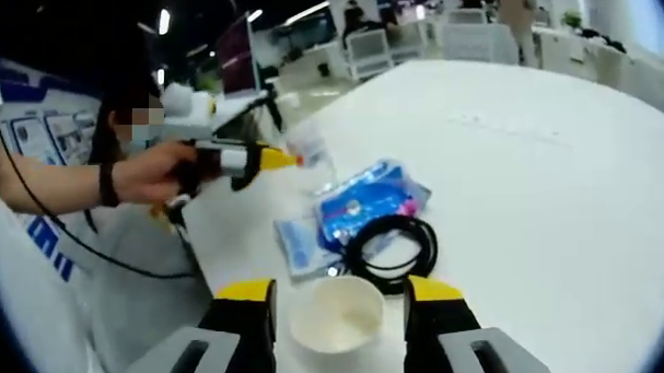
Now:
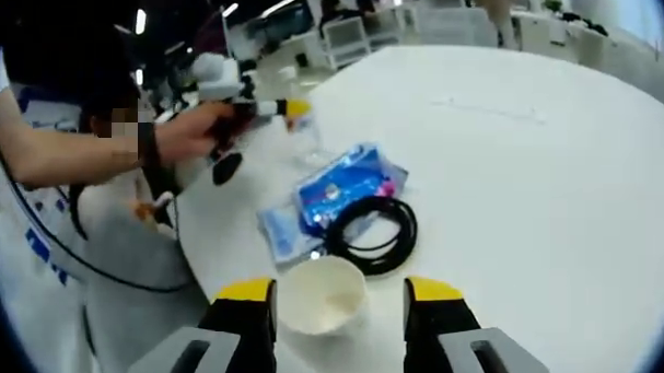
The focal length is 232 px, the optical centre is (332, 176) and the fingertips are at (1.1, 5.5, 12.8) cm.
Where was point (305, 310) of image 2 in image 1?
[318, 327]
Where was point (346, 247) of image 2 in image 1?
[364, 265]
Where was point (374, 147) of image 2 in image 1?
[398, 164]
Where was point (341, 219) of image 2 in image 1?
[361, 236]
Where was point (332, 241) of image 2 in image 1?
[350, 258]
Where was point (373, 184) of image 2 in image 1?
[395, 202]
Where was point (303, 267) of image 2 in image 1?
[319, 283]
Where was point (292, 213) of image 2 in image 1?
[311, 227]
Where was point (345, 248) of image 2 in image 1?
[363, 266]
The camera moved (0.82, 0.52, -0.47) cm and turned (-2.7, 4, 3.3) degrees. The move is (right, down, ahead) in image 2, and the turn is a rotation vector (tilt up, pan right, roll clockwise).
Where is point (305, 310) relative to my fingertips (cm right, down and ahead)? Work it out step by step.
In image 1: (318, 327)
Lens distortion: too large to triangulate
Depth ≈ 20.7 cm
Right of the camera ≈ -2.7 cm
Down from the camera ≈ 13.6 cm
Offset = (right, down, depth) − fingertips = (-2.7, 13.6, 20.7) − (1.1, 5.5, 12.8) = (-3.8, 8.1, 7.9) cm
Between the fingers? no
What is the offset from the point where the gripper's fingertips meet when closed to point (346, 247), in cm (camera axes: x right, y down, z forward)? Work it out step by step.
In image 1: (364, 265)
Lens distortion: small
Without the rotation = (364, 265) rotated by (2.7, -4, -3.3) degrees = (352, 251)
Shift in x = 352 − 346 = 6 px, too small to triangulate
Depth ≈ 25.6 cm
Right of the camera ≈ 1.6 cm
Down from the camera ≈ 8.1 cm
Offset = (right, down, depth) − fingertips = (1.6, 8.1, 25.6) − (1.1, 5.5, 12.8) = (0.5, 2.6, 12.8) cm
Between the fingers? no
